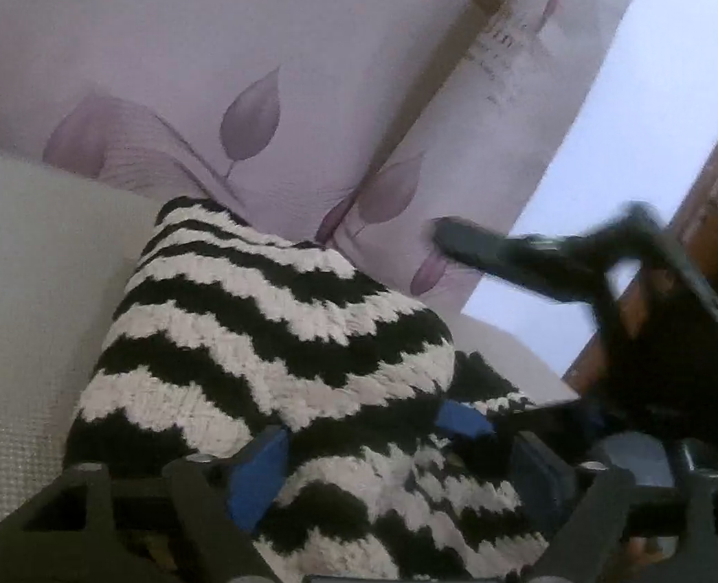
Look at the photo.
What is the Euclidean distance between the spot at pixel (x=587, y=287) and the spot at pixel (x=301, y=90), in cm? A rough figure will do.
About 34 cm apart.

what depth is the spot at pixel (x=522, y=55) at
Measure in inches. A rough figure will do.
Roughly 18 in.

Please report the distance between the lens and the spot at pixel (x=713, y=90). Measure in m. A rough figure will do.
0.69 m.

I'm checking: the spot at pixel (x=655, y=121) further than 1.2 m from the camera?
nope

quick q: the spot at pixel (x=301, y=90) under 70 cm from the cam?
yep

